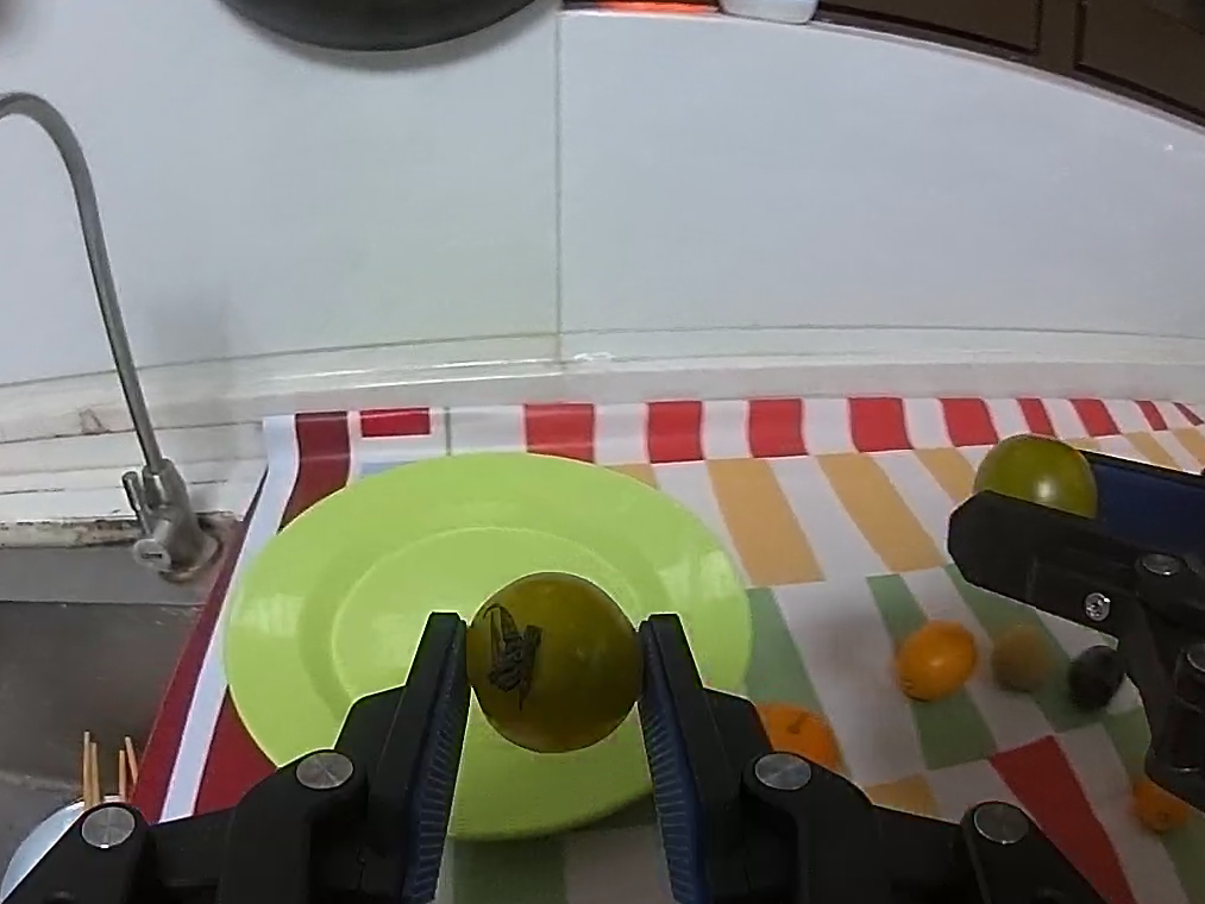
<question>A curtain drawn sideways across the camera's view hides the green tomato-like fruit at (550, 647) sooner than the green tomato at (1039, 470). Was it drawn from the right or left? Answer in JSON.</question>
<answer>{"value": "left"}</answer>
<question>Which way must the camera pan, right or left, for the green plate at (325, 620) to arrive at the middle of the frame? Answer in JSON.</question>
<answer>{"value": "left"}</answer>
<question>Reading the image line by line, starting at the top like a page of text, which of the green tomato at (1039, 470) or the green tomato-like fruit at (550, 647) comes later? Answer in JSON.</question>
<answer>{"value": "the green tomato-like fruit"}</answer>
<question>To drag a selection box from the center of the green tomato-like fruit at (550, 647) to the center of the green tomato at (1039, 470) in top-origin pixel coordinates, would the y displacement be positive or negative? Answer in JSON.</question>
<answer>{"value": "negative"}</answer>
<question>Which way, right or left in the camera's view, would the green tomato at (1039, 470) move if kicked on the side turned away from the green tomato-like fruit at (550, 647)? Answer in JSON.</question>
<answer>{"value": "left"}</answer>
